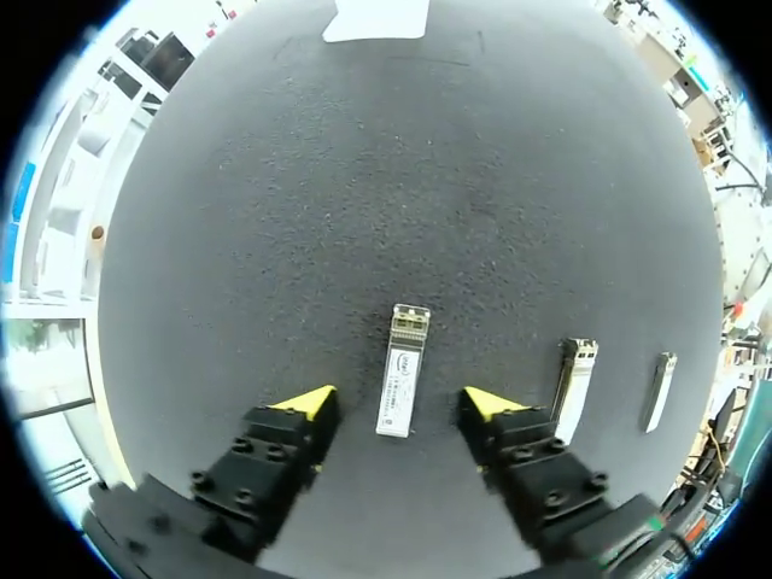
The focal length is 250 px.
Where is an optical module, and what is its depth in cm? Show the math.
Position in the image: (401, 386)
Edge pixels: (385, 368), (418, 374)
Size in the image = sqrt((418 - 385)^2 + (374 - 368)^2) = 34 px
Actual size: about 1.3 cm
Depth = focal length * actual size / size in the image = 250 * 1.3 / 34 = 9.6 cm
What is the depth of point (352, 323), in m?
0.104
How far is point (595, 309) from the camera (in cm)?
9.9
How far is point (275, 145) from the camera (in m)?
0.112
